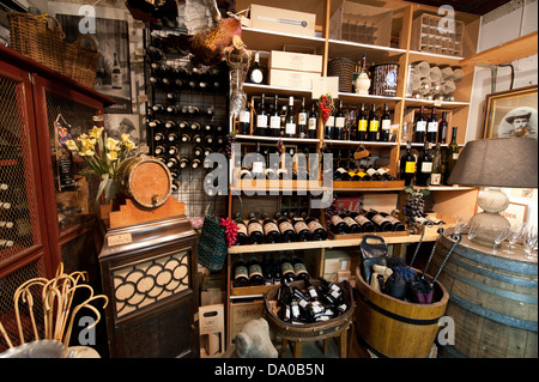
The black and white photograph at (108, 59) or the wine bottle at (452, 153): which one's larger?
a: the wine bottle
b: the black and white photograph
b
Need to know the nearer one: the black and white photograph at (108, 59) or the cardboard box at (283, 20).
a: the cardboard box
b: the black and white photograph
a
Looking at the picture, what's the actual width of the wine bottle at (452, 153)?
a: 29 cm
b: 15 cm
c: 4 cm
d: 8 cm
d
Guess the length of the cardboard box at (283, 20).
a: 423 cm
b: 41 cm
c: 89 cm
d: 194 cm
b
Find which of the wine bottle at (452, 153) and the wicker basket at (37, 38) lies farther from the camera.
a: the wine bottle
b: the wicker basket
a
